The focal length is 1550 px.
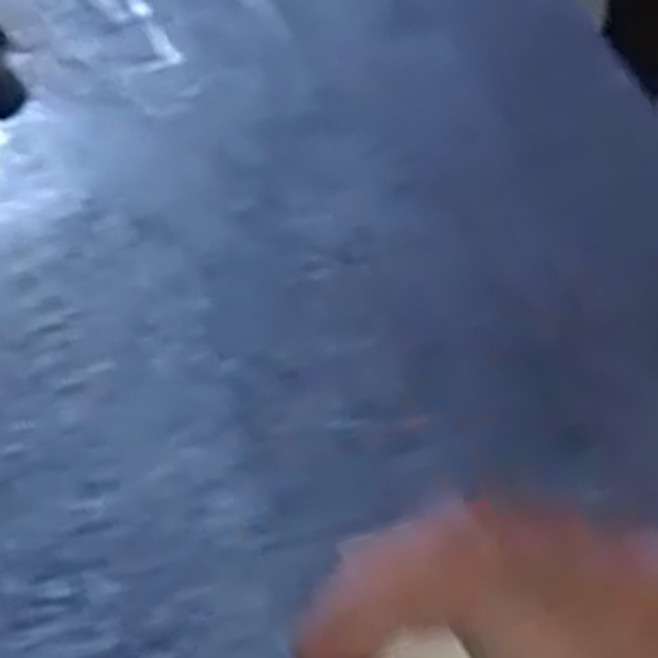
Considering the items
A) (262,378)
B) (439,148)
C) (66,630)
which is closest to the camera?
(66,630)

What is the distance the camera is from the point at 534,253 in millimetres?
621

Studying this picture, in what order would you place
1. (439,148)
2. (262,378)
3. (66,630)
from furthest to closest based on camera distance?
(439,148) > (262,378) > (66,630)

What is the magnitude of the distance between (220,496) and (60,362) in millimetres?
90

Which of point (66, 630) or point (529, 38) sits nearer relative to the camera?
point (66, 630)

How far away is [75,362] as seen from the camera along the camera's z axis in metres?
0.601

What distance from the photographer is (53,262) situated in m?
0.629

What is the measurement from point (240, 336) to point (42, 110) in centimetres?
15.6

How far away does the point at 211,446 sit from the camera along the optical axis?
1.881 ft

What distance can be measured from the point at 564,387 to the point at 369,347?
0.076m

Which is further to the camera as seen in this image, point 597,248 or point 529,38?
point 529,38

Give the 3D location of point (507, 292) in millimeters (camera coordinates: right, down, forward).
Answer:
(70, -14, 612)

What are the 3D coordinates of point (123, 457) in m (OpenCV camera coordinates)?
(-0.075, 0.047, 0.575)

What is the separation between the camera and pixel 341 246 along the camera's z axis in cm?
63.6

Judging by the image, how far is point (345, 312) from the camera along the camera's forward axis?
61.3 centimetres

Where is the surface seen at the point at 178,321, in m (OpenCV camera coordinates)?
(-0.059, -0.003, 0.611)

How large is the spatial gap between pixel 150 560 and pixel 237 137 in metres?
0.205

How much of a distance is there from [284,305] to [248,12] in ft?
0.591

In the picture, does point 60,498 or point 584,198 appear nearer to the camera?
point 60,498

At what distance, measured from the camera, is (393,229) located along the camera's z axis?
2.105 ft

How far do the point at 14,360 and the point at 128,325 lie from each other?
4.6cm

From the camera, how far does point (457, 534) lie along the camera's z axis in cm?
48.5

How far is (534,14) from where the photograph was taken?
2.338 ft
